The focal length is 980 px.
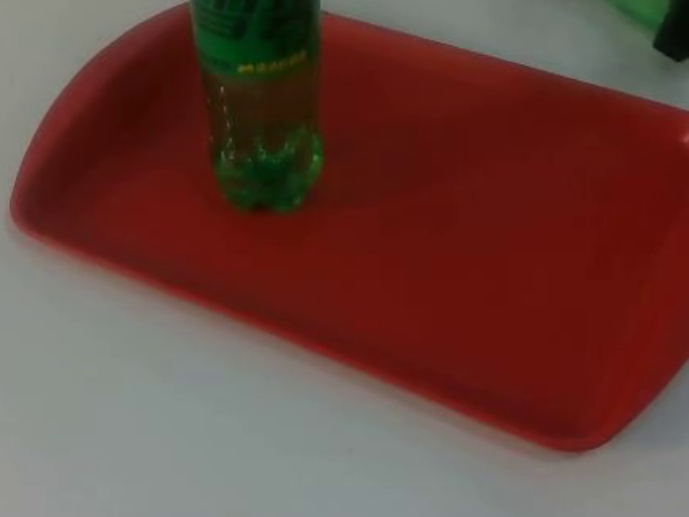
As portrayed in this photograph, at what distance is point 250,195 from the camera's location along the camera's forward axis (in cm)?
54.4

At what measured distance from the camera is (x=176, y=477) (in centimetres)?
44.1

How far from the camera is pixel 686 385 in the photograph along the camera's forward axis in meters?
0.482

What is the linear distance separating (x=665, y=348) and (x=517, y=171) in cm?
15.2

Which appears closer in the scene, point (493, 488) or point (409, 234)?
point (493, 488)

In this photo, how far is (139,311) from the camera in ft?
1.667

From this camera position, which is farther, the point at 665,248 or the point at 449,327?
the point at 665,248

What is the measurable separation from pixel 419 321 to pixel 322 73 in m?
0.212

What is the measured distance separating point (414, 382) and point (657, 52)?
322 millimetres

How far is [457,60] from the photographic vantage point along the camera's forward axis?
0.636 meters

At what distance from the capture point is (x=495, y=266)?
531 mm

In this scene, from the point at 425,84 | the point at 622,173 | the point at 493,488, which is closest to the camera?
the point at 493,488

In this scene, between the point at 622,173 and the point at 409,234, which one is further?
the point at 622,173

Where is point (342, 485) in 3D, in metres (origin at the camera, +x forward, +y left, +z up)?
(0.440, 0.001, -0.102)

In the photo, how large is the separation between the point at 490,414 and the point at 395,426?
0.044m

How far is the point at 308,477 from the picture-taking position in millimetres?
442

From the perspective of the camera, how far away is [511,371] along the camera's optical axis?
1.587 feet

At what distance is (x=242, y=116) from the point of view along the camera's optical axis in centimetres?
50.5

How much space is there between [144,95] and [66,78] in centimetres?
6.5

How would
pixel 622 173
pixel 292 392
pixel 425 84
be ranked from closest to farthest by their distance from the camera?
pixel 292 392, pixel 622 173, pixel 425 84

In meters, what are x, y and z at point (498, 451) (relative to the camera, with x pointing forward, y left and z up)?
(0.454, -0.070, -0.089)

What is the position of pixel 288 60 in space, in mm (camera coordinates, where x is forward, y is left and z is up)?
(485, 27, 96)
